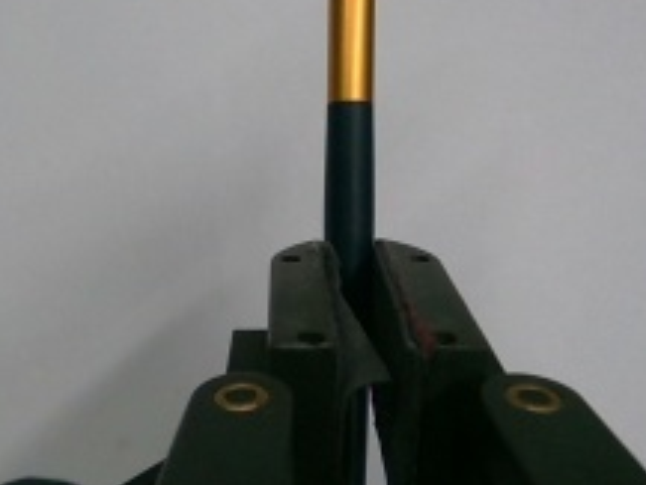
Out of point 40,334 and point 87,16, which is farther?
point 87,16

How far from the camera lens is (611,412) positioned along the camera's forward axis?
6.29 inches

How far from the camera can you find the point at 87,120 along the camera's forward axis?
0.171m

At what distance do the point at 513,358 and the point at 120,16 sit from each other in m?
0.144

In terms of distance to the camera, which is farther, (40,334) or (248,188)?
(248,188)

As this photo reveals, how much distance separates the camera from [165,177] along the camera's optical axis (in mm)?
168

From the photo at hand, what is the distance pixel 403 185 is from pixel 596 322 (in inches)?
2.39

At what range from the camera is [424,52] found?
7.74 inches

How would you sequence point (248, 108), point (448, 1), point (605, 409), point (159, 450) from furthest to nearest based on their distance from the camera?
point (448, 1)
point (248, 108)
point (605, 409)
point (159, 450)

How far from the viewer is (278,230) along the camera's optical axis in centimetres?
16.6

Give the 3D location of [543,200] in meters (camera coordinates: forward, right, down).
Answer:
(0.181, 0.060, -0.011)

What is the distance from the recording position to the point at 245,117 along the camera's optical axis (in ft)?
0.585

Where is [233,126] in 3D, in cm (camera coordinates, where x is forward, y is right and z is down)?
(17.7, -2.5, -3.2)

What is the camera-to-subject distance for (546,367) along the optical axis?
16.1 cm

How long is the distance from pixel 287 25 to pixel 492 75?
63 mm

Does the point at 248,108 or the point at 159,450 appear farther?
the point at 248,108

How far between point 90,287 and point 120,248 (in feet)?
0.040

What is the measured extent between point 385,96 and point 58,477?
130mm

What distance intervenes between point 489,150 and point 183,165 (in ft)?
0.280

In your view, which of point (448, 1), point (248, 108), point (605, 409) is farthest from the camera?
point (448, 1)

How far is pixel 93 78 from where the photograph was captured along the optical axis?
0.177m

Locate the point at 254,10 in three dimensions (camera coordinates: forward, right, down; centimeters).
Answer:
(19.4, -2.1, -6.9)

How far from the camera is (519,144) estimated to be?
0.188 meters
